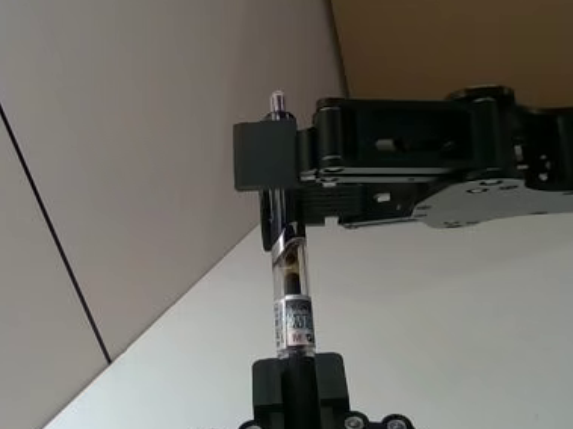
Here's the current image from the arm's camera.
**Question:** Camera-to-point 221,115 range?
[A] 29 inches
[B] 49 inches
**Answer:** [A]

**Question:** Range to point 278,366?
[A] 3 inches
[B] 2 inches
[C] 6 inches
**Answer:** [C]

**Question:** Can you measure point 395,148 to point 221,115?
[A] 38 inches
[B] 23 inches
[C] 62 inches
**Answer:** [B]

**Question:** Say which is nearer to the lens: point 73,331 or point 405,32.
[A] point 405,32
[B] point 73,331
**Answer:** [B]

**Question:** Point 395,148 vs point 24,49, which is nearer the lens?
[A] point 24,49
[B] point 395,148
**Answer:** [B]

